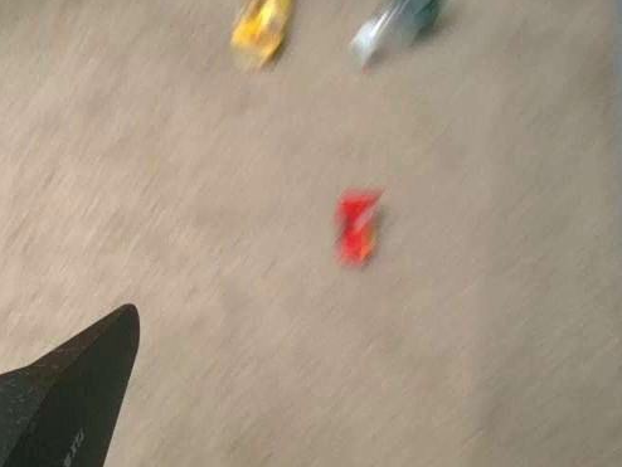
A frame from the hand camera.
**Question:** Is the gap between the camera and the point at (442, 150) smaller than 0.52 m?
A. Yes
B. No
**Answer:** B.

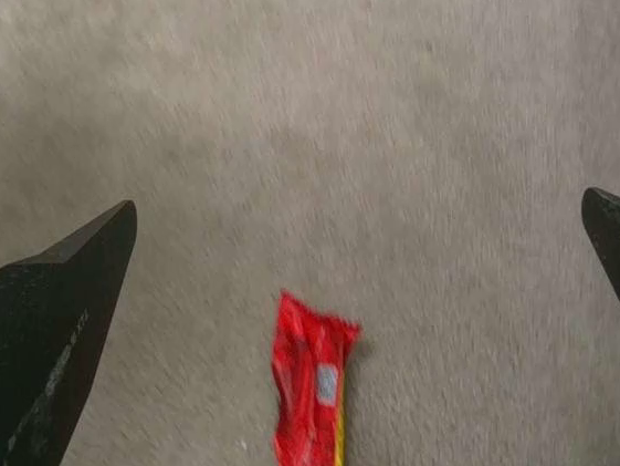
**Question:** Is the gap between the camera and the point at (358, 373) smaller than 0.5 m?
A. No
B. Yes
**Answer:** B.

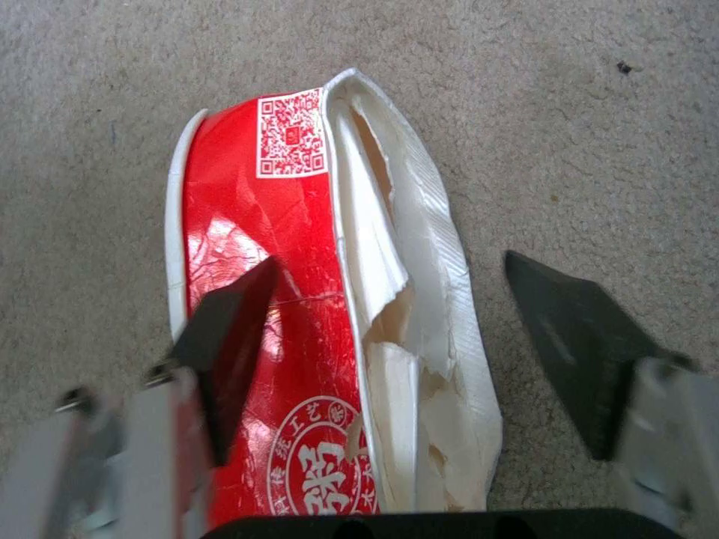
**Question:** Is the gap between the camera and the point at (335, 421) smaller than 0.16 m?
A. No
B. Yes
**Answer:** B.

